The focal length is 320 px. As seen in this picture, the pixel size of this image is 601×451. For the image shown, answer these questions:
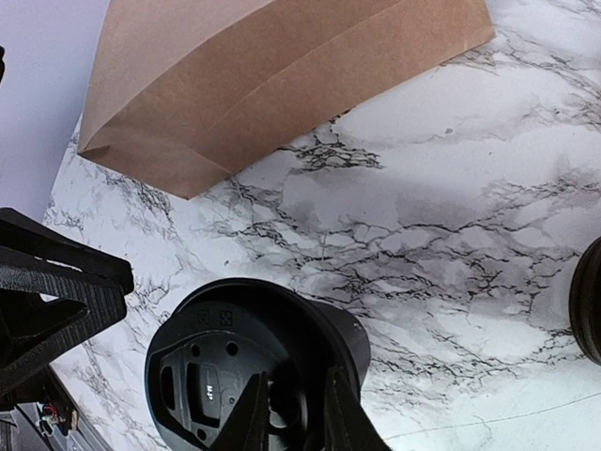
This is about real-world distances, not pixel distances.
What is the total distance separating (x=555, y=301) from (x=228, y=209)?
0.257 m

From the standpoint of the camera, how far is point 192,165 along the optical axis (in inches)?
9.74

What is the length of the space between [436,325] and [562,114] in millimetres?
177

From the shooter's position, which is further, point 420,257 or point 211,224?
point 211,224

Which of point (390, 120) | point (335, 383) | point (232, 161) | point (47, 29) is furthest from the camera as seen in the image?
point (47, 29)

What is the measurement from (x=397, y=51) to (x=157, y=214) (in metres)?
0.269

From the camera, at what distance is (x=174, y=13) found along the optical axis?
0.657 feet

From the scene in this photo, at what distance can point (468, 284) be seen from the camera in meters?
0.180

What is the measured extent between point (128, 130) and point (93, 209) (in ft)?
0.839

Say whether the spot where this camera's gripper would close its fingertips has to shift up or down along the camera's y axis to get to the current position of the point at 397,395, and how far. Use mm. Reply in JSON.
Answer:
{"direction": "down", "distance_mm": 60}

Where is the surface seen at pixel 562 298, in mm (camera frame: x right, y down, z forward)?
(168, 47, 149)

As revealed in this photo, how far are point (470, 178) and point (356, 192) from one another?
0.266ft

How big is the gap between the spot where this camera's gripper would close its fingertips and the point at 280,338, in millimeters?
17

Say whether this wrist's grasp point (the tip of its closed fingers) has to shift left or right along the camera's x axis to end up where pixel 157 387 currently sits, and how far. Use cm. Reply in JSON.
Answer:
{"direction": "left", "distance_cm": 5.5}

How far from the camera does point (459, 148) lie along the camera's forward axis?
20.0 centimetres

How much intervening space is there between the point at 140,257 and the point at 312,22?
10.81 inches

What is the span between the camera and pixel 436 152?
0.207 m

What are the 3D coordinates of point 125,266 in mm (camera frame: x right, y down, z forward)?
(-74, 19, 130)

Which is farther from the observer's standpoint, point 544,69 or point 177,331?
point 544,69

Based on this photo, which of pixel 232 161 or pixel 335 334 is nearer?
pixel 335 334

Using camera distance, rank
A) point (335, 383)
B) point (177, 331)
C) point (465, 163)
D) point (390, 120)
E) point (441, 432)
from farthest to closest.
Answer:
1. point (390, 120)
2. point (465, 163)
3. point (441, 432)
4. point (177, 331)
5. point (335, 383)

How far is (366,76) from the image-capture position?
21.9cm

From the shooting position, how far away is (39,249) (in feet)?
0.369

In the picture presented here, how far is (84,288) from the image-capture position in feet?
0.329

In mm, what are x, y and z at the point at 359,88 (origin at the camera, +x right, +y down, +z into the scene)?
(50, -101, 227)

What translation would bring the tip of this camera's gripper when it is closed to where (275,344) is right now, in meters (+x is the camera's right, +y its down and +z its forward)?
(-0.006, -0.014, 0.001)

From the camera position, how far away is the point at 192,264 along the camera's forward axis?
27.8 cm
